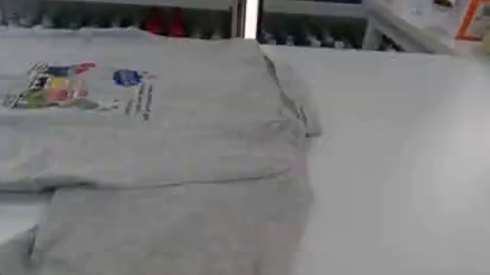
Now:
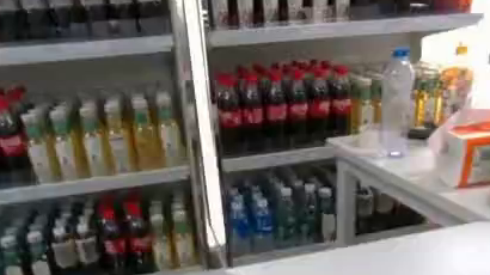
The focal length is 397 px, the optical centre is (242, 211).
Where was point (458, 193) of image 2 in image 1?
[455, 41]
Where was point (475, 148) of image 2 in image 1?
[480, 2]
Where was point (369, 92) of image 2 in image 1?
out of view
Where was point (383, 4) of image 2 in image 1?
out of view
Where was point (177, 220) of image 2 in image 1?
hidden
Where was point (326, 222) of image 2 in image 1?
hidden
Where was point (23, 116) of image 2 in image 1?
out of view
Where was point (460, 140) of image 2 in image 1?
out of view
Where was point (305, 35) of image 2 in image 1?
out of view
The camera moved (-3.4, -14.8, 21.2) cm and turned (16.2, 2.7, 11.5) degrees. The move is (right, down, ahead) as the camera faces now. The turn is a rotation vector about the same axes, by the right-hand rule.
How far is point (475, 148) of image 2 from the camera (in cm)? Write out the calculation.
Match in image 1: (480, 2)
Lens distortion: small
Corrected for the turn = (480, 2) rotated by (-16.2, -2.7, -11.5) degrees = (402, 98)
Parallax in x = 402 - 475 = -73 px
Pixels from centre = 402 - 242 = 160 px
Depth = (focal length * move right - pixels from centre * move ahead) / parallax = (397 * (-3.4) - 160 * 21.2) / (-73) = (-1349.8 - 3392) / (-73) = -4741.8 / (-73) = 65.0 cm
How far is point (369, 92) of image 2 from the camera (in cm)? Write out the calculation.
Match in image 1: out of view, so can't triangulate
Depth by eye ≈ 123.1 cm
